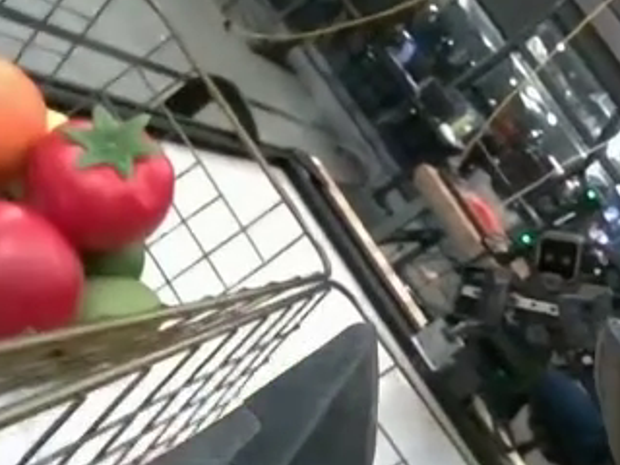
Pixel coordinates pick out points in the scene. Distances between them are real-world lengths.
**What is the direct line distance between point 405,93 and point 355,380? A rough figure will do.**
4.8 m

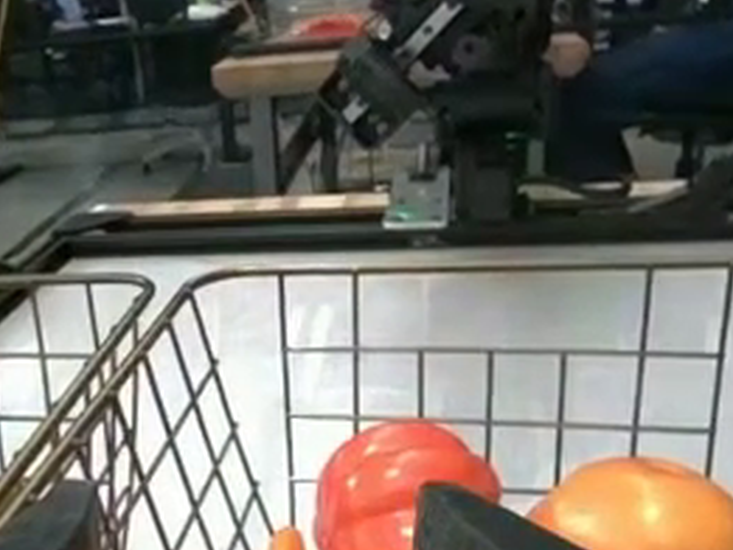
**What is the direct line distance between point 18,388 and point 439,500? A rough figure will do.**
0.5 m

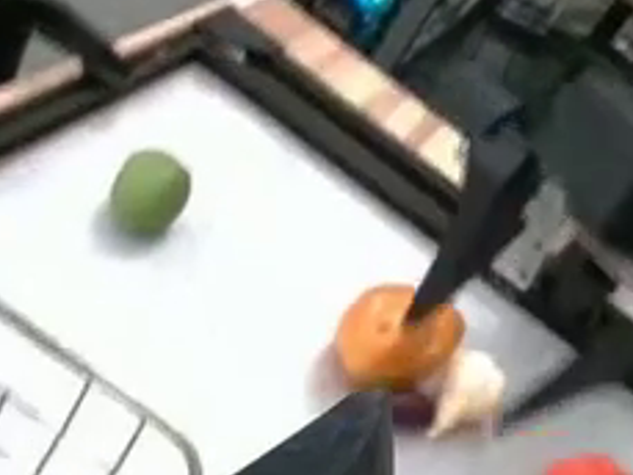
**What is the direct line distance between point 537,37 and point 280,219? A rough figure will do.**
2.4 m

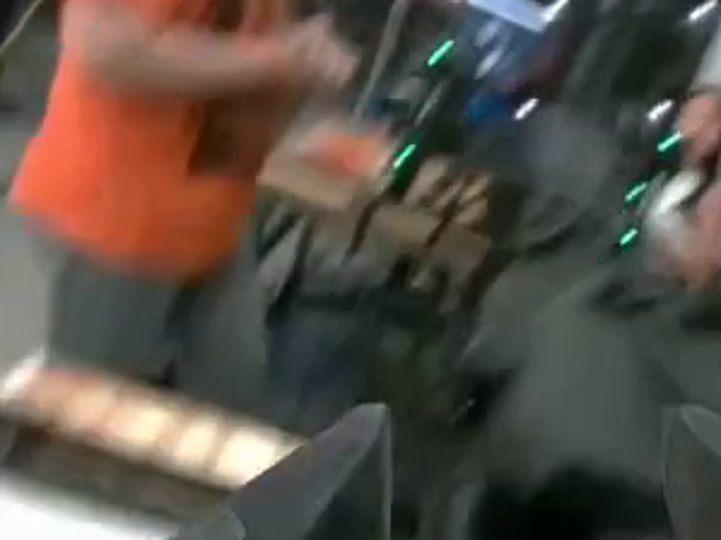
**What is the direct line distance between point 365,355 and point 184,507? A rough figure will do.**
2.2 m

